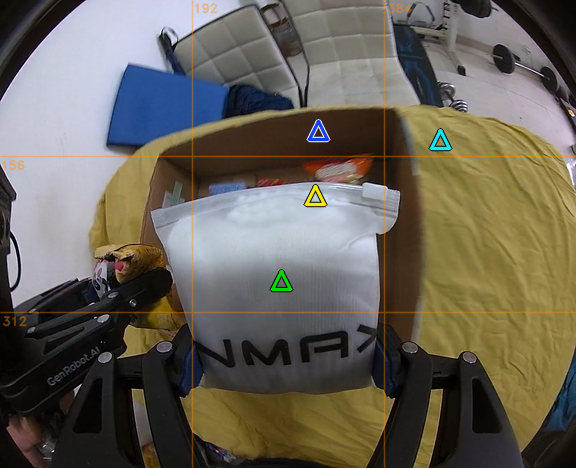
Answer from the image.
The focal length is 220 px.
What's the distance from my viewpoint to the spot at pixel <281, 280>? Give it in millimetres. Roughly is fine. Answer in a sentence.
Its depth is about 79 millimetres.
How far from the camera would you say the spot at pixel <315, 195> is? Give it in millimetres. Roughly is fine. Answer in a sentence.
The depth is 90 millimetres.
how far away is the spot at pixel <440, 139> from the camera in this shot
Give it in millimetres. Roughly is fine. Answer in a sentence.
I'd say 236 millimetres.
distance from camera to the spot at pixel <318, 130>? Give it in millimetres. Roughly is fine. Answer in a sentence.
It's roughly 222 millimetres from the lens.
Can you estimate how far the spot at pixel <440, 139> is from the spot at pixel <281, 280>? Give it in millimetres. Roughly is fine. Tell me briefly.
Roughly 319 millimetres in a straight line.
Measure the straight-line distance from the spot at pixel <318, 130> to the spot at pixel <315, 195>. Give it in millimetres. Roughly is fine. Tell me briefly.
~171 millimetres
